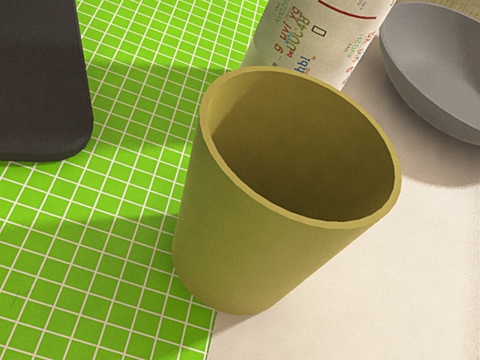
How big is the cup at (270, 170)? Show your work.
True span ~ 10.3 cm
Edge pixels: (172, 250), (355, 103)
Apparent span = sqrt((355 - 172)**2 + (250 - 103)**2) = 235 px
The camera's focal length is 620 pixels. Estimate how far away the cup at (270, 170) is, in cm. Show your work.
Distance from the camera = focal length * true span / apparent span = 620 * 10.3 / 235 = 27.2 cm
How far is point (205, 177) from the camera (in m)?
0.226
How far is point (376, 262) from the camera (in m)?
0.330
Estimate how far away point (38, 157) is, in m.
0.291
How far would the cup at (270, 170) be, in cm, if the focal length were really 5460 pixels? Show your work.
Distance from the camera = focal length * true span / apparent span = 5460 * 10.3 / 235 = 239.3 cm
